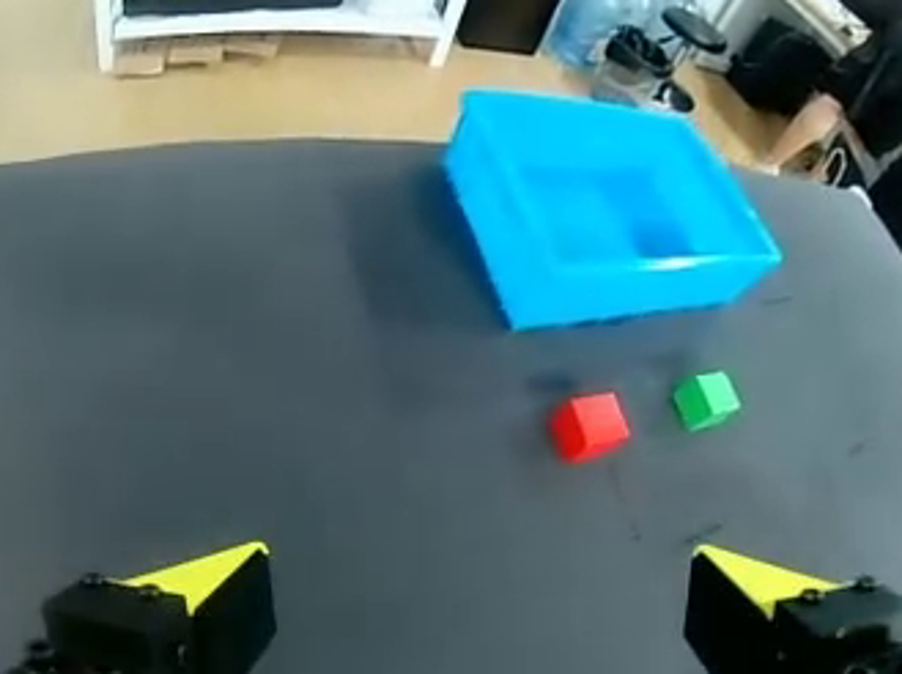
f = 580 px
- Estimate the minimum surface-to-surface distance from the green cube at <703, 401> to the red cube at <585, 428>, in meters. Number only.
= 0.07
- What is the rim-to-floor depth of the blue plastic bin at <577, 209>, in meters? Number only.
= 0.07
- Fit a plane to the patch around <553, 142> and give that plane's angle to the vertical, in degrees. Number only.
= 7
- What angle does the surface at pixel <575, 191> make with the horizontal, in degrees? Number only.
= 4
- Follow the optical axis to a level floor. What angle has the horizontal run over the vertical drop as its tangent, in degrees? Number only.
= 37
